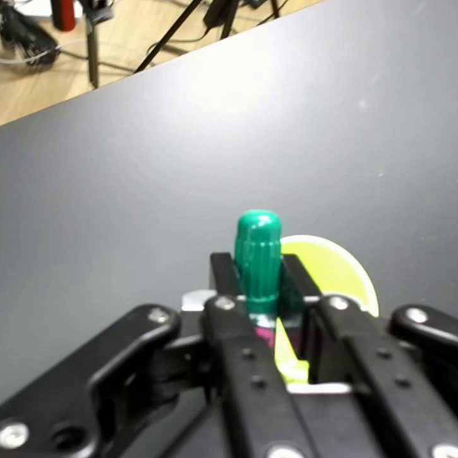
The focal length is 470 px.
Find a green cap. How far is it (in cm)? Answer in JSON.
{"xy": [257, 255], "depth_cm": 16.0}
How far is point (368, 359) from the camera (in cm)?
9.6
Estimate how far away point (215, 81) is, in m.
0.436
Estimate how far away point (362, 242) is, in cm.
40.2
